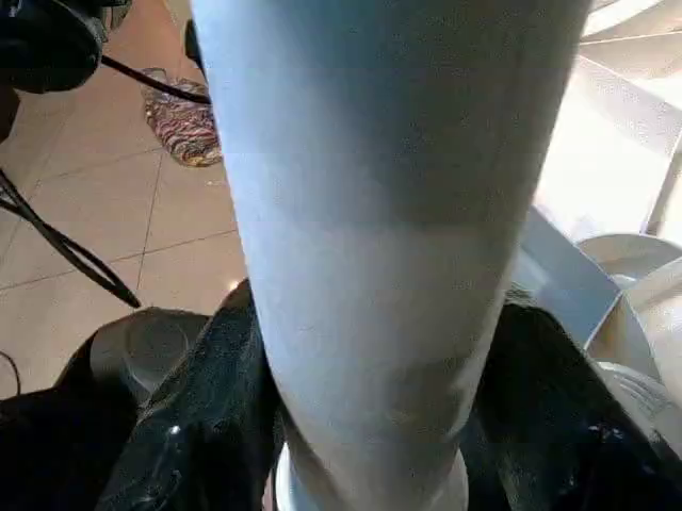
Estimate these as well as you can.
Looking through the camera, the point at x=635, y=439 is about 2.2 inches away.
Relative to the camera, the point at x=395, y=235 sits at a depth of 1.9 inches.
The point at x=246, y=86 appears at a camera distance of 1.8 inches.
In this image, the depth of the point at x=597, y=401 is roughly 2.4 inches.
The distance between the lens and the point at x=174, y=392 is 2.5 inches.
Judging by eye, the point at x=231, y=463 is 2.4 inches from the camera.
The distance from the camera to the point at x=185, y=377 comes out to 2.6 inches.
